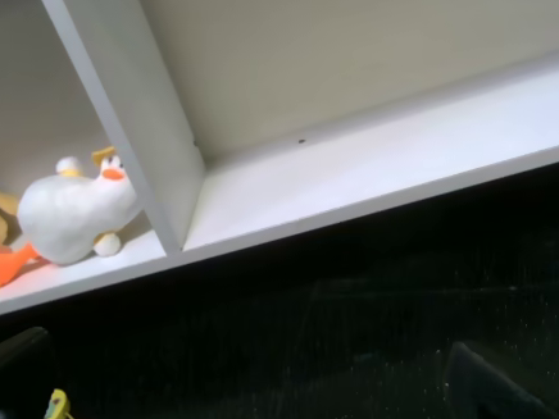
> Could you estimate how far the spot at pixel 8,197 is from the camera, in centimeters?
About 43.0 cm from the camera.
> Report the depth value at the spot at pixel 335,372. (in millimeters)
The spot at pixel 335,372 sits about 274 mm away.
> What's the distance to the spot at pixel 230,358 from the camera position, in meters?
Estimated at 0.309 m.
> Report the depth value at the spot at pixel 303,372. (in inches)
About 11.1 in from the camera.
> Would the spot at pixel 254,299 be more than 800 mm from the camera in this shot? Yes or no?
No.
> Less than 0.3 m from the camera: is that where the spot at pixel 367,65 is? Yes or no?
No.
